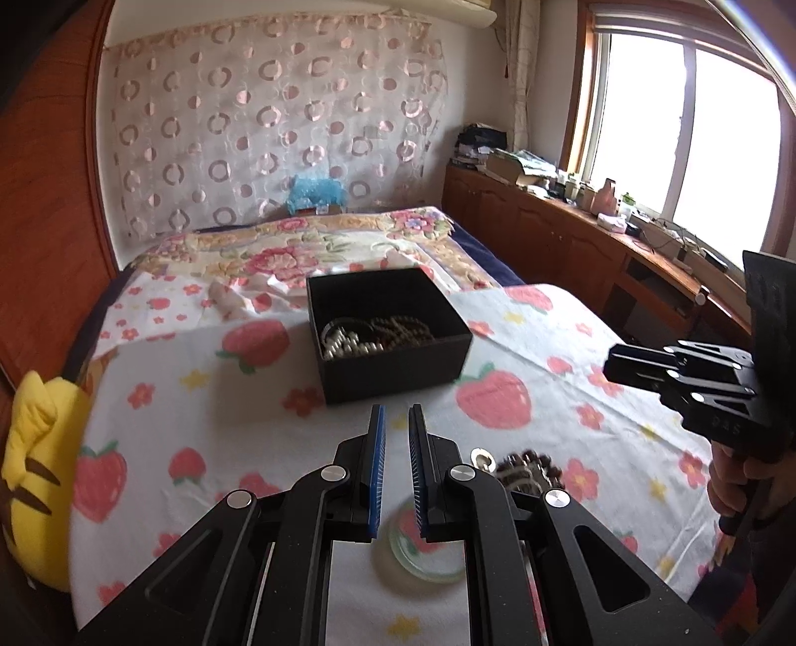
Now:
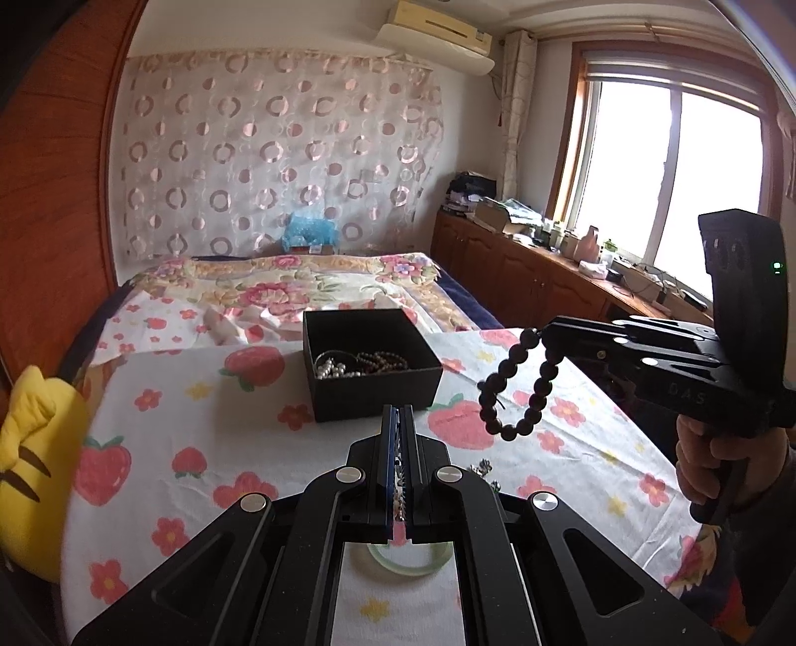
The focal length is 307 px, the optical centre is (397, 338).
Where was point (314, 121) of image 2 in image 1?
[310, 81]
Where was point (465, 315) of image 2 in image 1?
[482, 270]
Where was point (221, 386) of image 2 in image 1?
[219, 371]
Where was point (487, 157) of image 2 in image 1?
[496, 108]
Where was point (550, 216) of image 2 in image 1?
[564, 168]
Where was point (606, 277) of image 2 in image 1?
[625, 231]
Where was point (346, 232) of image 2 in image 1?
[353, 191]
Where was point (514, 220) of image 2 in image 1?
[527, 171]
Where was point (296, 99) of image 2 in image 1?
[290, 61]
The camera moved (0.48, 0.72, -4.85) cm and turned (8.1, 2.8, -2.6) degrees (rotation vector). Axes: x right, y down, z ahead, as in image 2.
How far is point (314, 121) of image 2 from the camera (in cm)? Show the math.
Same point in image 1: (310, 81)
Lens distortion: too large to triangulate
Estimated depth ~ 157.4 cm
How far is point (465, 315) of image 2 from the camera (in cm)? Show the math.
Same point in image 1: (482, 270)
Lens distortion: small
With the camera's turn undone = (482, 270) rotated by (-8.1, -2.8, 2.6) degrees = (466, 318)
Parallax in y = 318 - 315 = 3 px, too small to triangulate
Estimated depth ~ 119.4 cm
